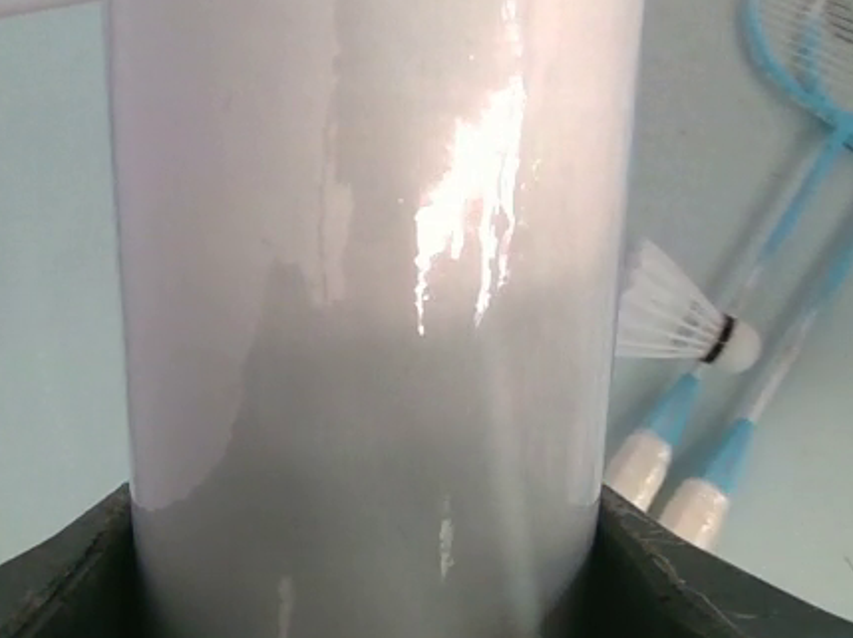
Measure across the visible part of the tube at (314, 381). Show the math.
True span ~ 5.5 cm
Edge pixels: (128, 381), (607, 381)
Apparent span = 607 - 128 = 479 px
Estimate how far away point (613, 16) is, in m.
0.086
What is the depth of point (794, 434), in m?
0.446
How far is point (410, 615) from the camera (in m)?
0.091
